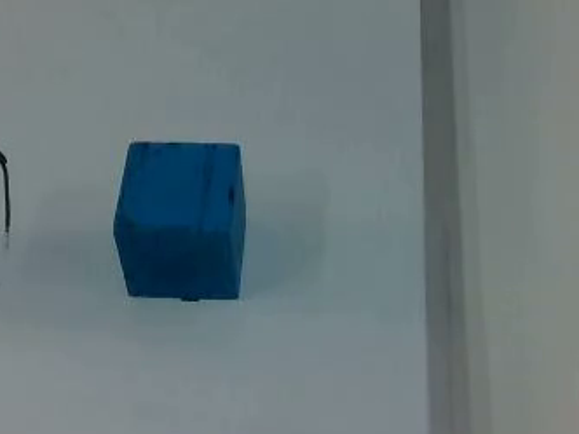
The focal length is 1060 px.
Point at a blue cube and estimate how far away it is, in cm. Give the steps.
Location: (182, 199)
Endpoints: (179, 143), (179, 298)
Size in the image = 298 - 143 = 155 px
Real size ≈ 6.8 cm
Depth = focal length * real size / size in the image = 1060 * 6.8 / 155 = 46.5 cm
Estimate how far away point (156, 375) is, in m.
0.446
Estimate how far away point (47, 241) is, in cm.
49.6
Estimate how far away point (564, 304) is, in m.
0.465
